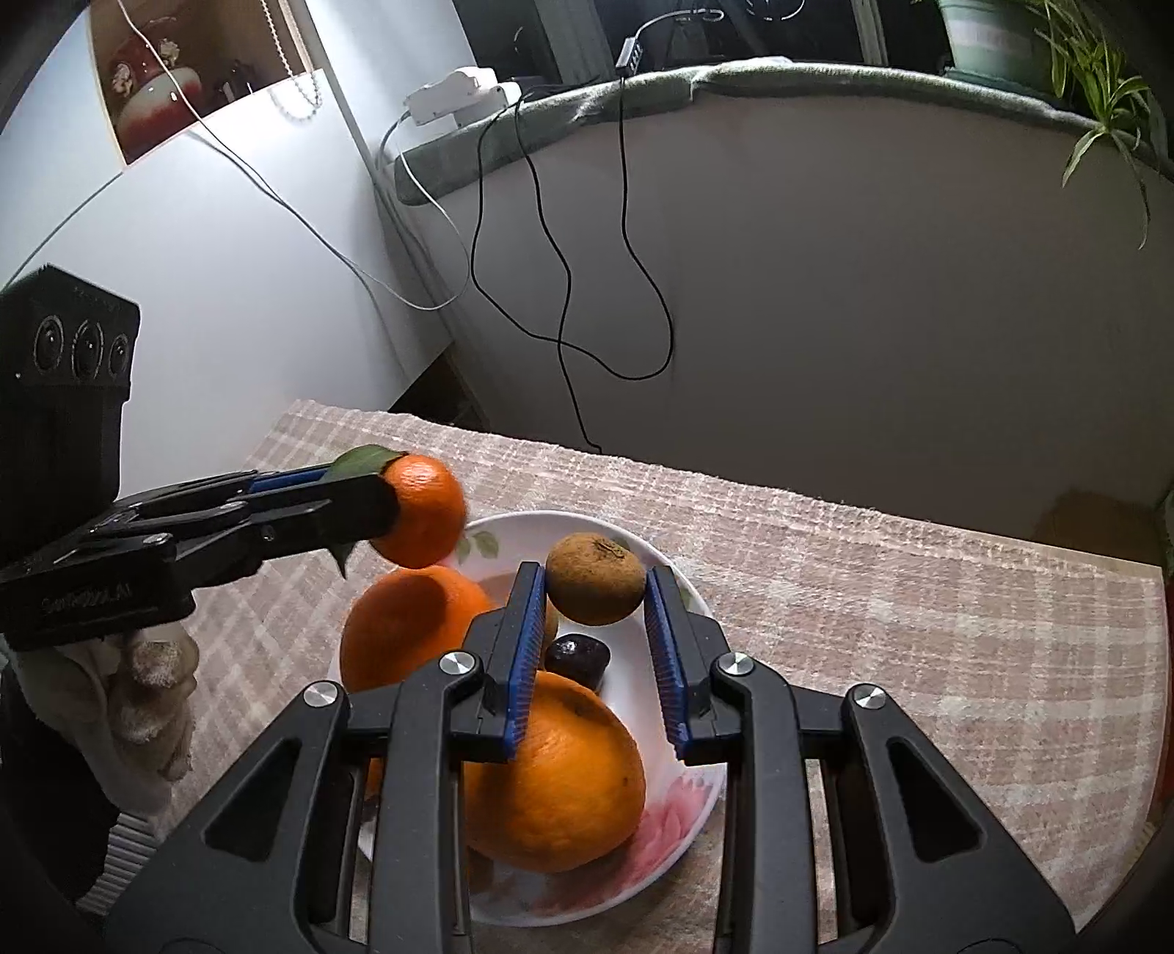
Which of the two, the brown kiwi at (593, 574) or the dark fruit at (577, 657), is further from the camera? the dark fruit
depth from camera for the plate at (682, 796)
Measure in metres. approximately 0.11 m
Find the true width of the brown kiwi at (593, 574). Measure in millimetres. approximately 26 mm
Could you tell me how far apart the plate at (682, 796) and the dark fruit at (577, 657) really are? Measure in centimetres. approximately 7 cm
